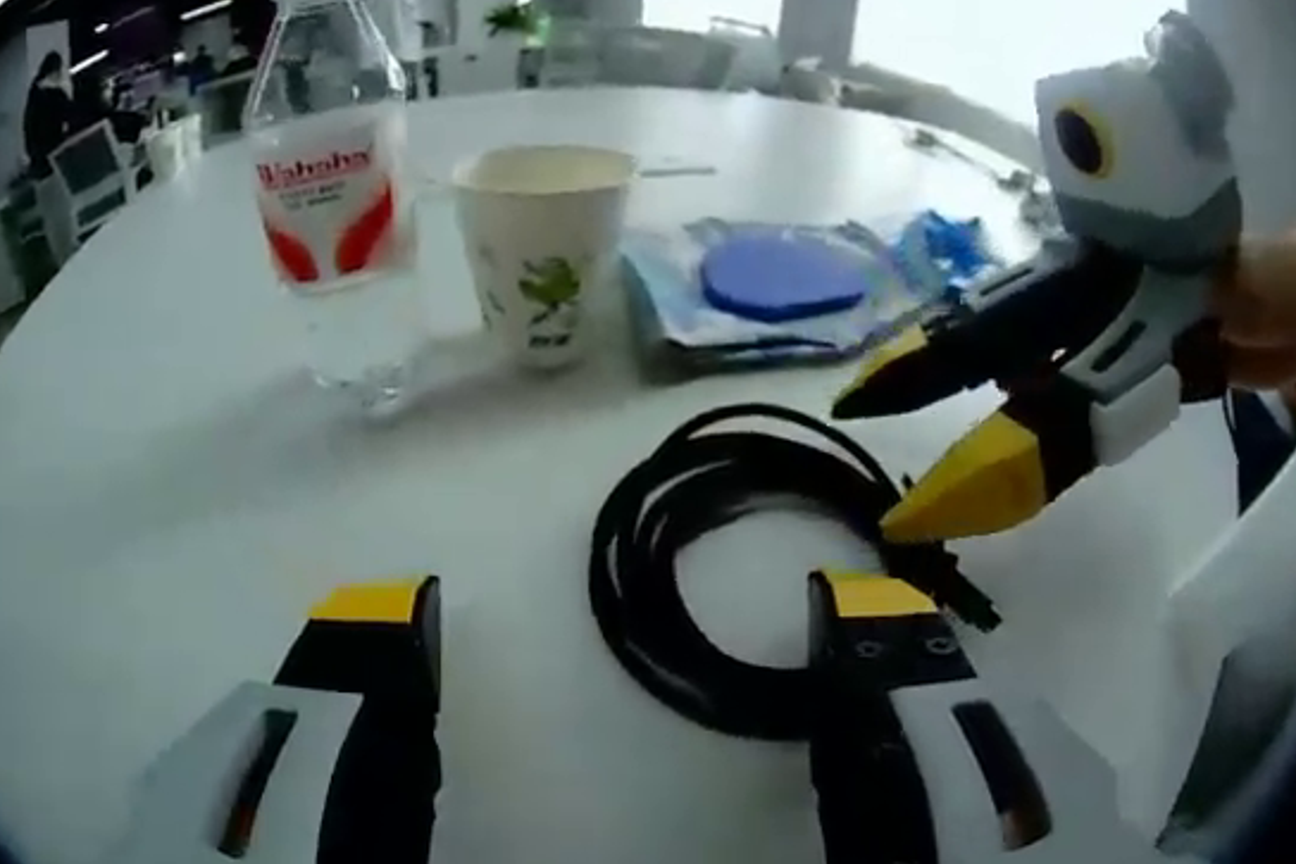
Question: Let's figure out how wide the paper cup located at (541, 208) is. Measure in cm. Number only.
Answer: 5.6

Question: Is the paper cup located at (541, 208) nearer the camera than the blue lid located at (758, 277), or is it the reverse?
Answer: paper cup

